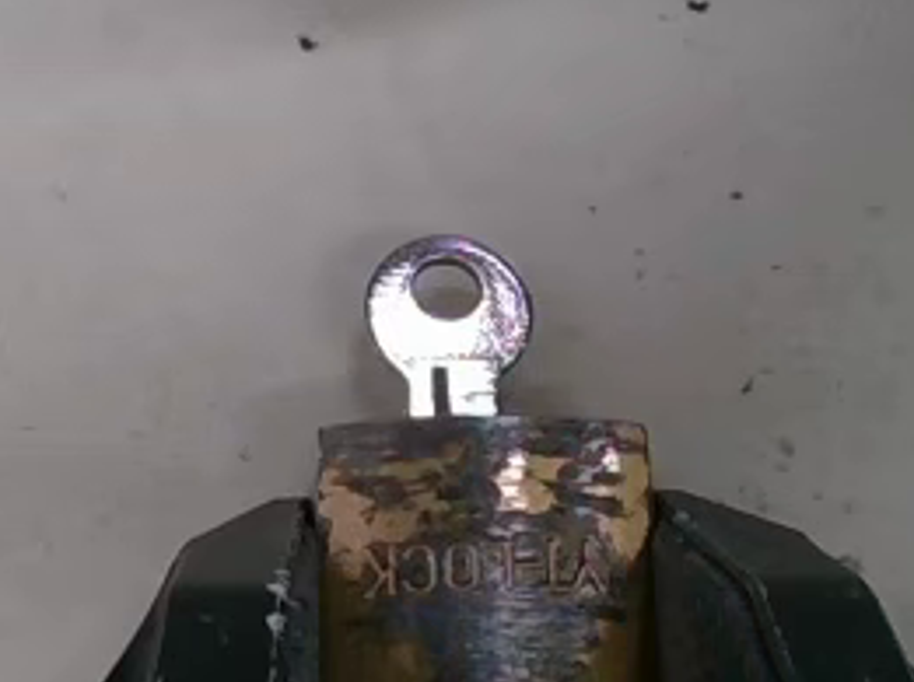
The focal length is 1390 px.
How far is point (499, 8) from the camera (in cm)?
12.2
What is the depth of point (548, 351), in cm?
11.2
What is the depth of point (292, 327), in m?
0.114
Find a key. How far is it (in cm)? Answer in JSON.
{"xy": [446, 320], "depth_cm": 10.9}
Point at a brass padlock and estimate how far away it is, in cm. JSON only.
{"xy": [488, 589], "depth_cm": 9.1}
